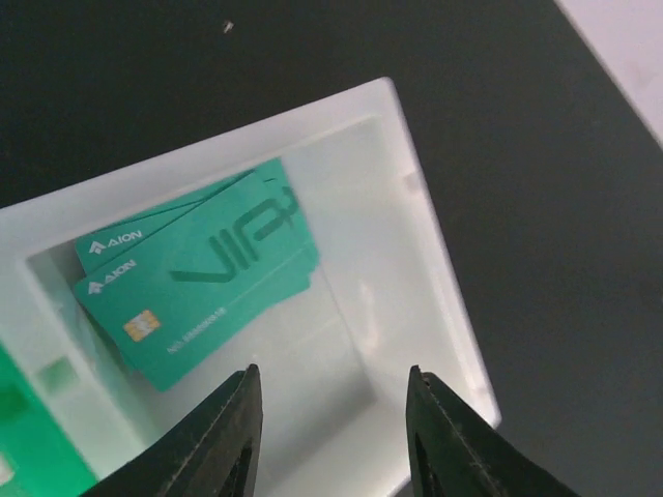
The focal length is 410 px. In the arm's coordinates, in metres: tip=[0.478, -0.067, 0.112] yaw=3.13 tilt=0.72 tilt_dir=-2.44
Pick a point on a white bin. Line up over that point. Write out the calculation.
White bin: at (380, 311)
Going straight down, the gripper lands at: (215, 328)
Error right in the image ≈ 0.063 m
Error up in the image ≈ 0.007 m
Image right, in the arm's axes = (cos(yaw), sin(yaw)) = (cos(3.13), sin(3.13)) = (-1.000, 0.012)
Image up, in the arm's axes = (-sin(yaw), cos(yaw)) = (-0.012, -1.000)
Move = error right × image right + error up × image up = 0.063 × (-1.000, 0.012) + 0.007 × (-0.012, -1.000) = (-0.063, -0.006) m
Goal = tip + move = (0.478, -0.067) + (-0.063, -0.006) = (0.415, -0.073) m
Distance to move = √((-0.063)² + (-0.006)²) = 0.063 m
Already lined up (within 0.02 m)? 0.063 ≥ 0.02, so no
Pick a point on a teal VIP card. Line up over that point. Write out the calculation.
Teal VIP card: at (184, 289)
Going straight down, the gripper lands at: (215, 328)
Error right in the image ≈ -0.013 m
Error up in the image ≈ 0.017 m
Image right, in the arm's axes = (cos(yaw), sin(yaw)) = (cos(3.13), sin(3.13)) = (-1.000, 0.012)
Image up, in the arm's axes = (-sin(yaw), cos(yaw)) = (-0.012, -1.000)
Move = error right × image right + error up × image up = -0.013 × (-1.000, 0.012) + 0.017 × (-0.012, -1.000) = (0.013, -0.017) m
Goal = tip + move = (0.478, -0.067) + (0.013, -0.017) = (0.491, -0.084) m
Distance to move = √(0.013² + (-0.017)²) = 0.021 m
Already lined up (within 0.02 m)? 0.021 ≥ 0.02, so no
